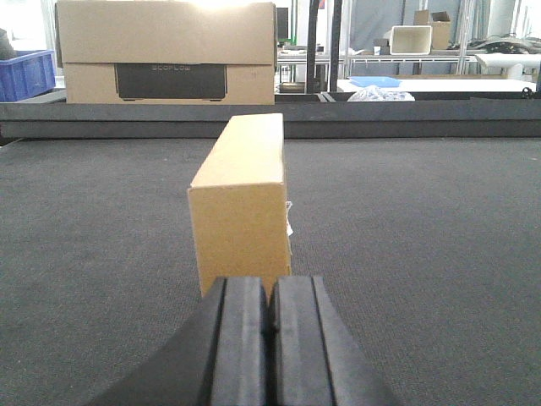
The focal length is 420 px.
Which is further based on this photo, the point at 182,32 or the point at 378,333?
the point at 182,32

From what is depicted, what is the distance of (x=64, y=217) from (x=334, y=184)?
1.306 ft

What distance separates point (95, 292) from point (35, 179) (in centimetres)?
39.2

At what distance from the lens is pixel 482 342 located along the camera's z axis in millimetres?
333

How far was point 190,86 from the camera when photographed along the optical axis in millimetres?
947

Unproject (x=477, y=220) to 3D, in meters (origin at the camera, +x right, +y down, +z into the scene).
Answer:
(0.279, 0.044, 0.548)

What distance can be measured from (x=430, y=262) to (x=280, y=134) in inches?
9.07

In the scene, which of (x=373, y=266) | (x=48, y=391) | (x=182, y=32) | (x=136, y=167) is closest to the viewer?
(x=48, y=391)

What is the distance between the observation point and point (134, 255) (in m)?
0.459

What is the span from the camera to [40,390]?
0.939 ft

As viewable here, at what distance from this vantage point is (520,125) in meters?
0.964

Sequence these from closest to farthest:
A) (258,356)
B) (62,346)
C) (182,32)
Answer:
1. (258,356)
2. (62,346)
3. (182,32)

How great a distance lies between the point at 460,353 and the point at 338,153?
567 millimetres

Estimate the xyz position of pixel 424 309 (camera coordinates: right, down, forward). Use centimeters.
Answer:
(14.2, 10.9, 37.1)

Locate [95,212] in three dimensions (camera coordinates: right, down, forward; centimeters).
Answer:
(-22.6, 3.6, 56.7)

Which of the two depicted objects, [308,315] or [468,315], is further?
[468,315]

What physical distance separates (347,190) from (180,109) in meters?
0.456

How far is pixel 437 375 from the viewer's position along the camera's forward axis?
11.84 inches

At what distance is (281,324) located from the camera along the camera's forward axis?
91 millimetres

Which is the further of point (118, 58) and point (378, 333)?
point (118, 58)

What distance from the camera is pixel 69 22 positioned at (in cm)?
88.6

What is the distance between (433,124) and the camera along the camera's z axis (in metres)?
0.964

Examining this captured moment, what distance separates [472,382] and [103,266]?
1.135 ft
